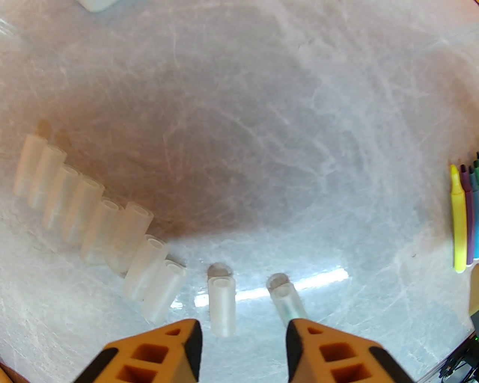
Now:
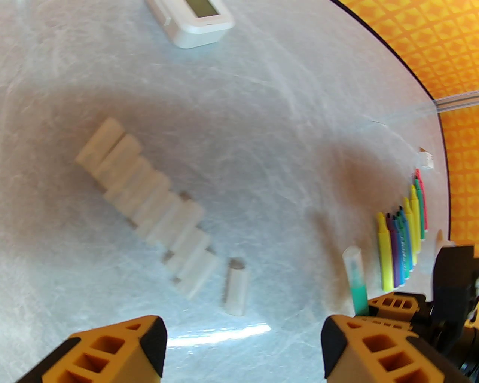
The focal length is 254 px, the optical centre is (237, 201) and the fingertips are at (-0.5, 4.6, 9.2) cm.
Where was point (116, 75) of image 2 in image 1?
[37, 79]
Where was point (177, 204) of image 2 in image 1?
[112, 213]
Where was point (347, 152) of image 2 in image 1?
[394, 78]
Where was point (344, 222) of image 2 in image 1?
[399, 186]
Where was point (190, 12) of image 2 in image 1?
out of view
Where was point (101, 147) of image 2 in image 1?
[30, 168]
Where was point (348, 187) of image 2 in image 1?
[403, 132]
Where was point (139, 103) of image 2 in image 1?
[59, 99]
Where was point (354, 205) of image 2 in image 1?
[414, 158]
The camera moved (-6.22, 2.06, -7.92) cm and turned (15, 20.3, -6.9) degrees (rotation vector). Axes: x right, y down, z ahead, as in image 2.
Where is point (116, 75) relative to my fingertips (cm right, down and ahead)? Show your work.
Same point in image 1: (37, 79)
Lens distortion: too large to triangulate
Estimated depth: about 15.1 cm
Right of the camera: about -8.9 cm
Down from the camera: about -9.3 cm
From the fingertips = (right, down, depth) - fingertips = (-8.9, -9.3, 15.1) - (-0.5, 4.6, 9.2) = (-8.4, -13.9, 5.9) cm
Is that point where the fingertips would close? no
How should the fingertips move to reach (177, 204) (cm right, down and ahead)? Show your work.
Same point in image 1: (112, 213)
Lens distortion: small
Corrected for the turn = (112, 213) rotated by (-15, -20.3, 6.9) degrees = (-48, 270)
Disparity in x = -48 - 177 = -225 px
Pixels from centre = -48 - 237 = -285 px
Depth = (focal length * move right - pixels from centre * move ahead) / disparity = (254 * (-6.22) - (-285) * (-7.92)) / (-225) = (-1579.88 - 2257.2) / (-225) = -3837.08 / (-225) = 17.1 cm
Right of the camera = (x - centre x) * depth / focal length = (177 - 237) * 17.1 / 254 = -4.0 cm
Down from the camera = (y - centre y) * depth / focal length = (204 - 201) * 17.1 / 254 = 0.2 cm
From the fingertips = (right, down, depth) - fingertips = (-4.0, 0.2, 17.1) - (-0.5, 4.6, 9.2) = (-3.5, -4.4, 7.9) cm
Is that point where the fingertips would close? no
